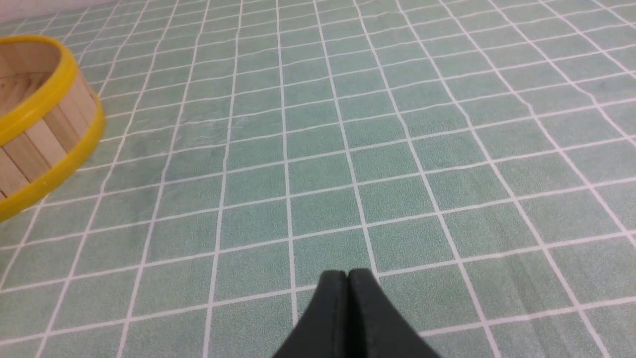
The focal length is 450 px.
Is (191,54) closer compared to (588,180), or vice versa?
(588,180)

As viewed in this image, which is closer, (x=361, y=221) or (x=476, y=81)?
(x=361, y=221)

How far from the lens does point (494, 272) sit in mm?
253

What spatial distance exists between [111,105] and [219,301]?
29.4 cm

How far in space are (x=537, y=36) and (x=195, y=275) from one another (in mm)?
380

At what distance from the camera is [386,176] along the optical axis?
32.4 centimetres

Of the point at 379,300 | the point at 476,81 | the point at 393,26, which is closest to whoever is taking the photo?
the point at 379,300

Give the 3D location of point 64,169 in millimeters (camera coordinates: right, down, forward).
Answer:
(-217, -14, 374)

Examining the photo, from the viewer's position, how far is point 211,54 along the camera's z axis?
0.52 m

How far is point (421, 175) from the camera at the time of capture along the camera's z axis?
1.048 feet

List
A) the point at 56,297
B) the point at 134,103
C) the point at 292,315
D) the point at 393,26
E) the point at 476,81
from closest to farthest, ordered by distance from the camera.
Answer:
the point at 292,315, the point at 56,297, the point at 476,81, the point at 134,103, the point at 393,26

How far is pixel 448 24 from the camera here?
48.0 cm

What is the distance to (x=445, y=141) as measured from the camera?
34.2 cm

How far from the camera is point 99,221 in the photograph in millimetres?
332

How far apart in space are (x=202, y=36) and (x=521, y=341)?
49.0 centimetres

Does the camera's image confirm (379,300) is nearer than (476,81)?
Yes

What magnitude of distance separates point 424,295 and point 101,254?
216 mm

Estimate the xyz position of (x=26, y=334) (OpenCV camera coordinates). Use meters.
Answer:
(-0.179, 0.087, 0.268)

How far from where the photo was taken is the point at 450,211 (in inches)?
11.44

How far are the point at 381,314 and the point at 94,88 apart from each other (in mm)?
503

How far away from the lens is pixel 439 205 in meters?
0.30

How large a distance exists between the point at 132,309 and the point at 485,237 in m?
0.22

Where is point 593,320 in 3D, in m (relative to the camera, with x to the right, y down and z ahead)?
(0.132, 0.066, 0.225)
